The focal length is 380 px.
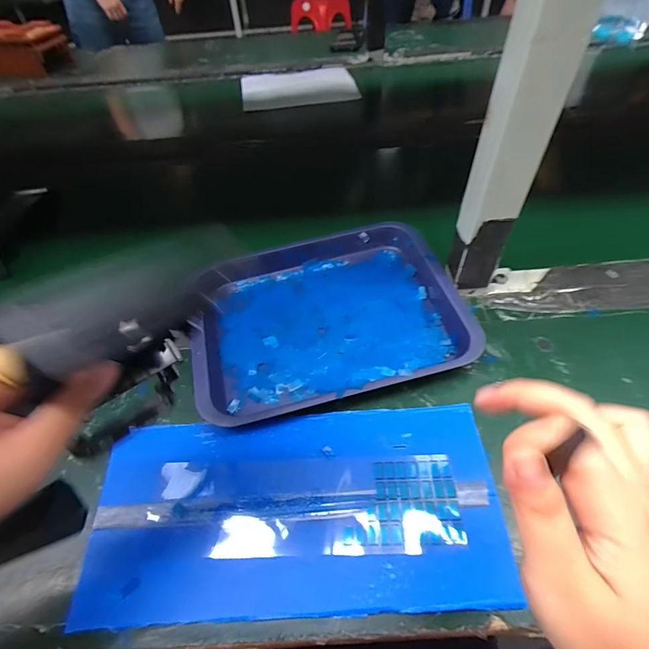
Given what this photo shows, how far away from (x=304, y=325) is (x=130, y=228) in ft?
3.54

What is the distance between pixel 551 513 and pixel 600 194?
2.49 meters

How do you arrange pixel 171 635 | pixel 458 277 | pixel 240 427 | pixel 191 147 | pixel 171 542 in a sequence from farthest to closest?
pixel 191 147
pixel 458 277
pixel 240 427
pixel 171 542
pixel 171 635

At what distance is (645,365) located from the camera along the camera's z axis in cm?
37.8

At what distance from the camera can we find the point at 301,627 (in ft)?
0.89

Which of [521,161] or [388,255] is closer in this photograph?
[521,161]

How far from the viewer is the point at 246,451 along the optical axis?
1.144 ft

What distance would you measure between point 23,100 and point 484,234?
1.03m

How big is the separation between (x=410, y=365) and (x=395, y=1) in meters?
1.32

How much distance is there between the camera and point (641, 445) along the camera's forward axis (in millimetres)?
166

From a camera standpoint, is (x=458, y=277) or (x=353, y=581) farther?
(x=458, y=277)

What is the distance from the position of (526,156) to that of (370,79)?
3.218ft

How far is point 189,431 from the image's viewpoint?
35.9cm

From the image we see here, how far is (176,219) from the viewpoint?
4.792 feet

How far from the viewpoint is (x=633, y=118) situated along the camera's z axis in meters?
1.89

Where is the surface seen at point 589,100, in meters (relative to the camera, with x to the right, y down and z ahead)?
(1.302, -1.100, 1.886)

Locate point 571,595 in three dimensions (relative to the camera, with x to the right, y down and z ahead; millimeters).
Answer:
(88, 97, 137)

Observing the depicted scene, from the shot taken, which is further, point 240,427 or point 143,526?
point 240,427

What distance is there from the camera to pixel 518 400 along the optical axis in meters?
0.18

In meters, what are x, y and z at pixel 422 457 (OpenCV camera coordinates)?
(0.085, 0.115, 0.331)

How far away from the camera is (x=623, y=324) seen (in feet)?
1.34

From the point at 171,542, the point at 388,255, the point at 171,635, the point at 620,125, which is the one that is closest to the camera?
the point at 171,635

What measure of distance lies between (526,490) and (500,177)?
27.7 centimetres
